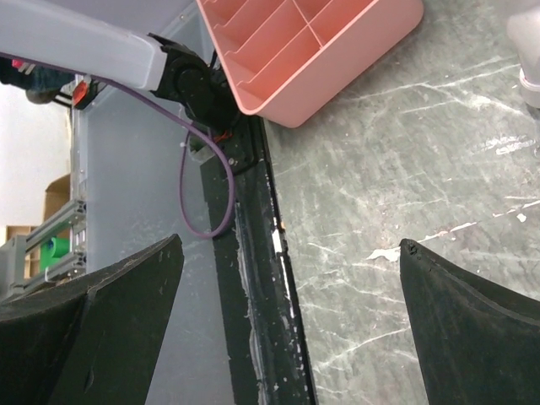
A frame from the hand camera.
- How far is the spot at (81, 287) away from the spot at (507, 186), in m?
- 0.346 m
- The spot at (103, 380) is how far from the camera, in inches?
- 3.8 in
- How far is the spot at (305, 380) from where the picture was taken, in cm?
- 41.6 cm
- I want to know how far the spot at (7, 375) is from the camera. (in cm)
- 6.7 cm
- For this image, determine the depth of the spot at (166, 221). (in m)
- 0.639 m
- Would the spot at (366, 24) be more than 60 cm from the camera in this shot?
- nope
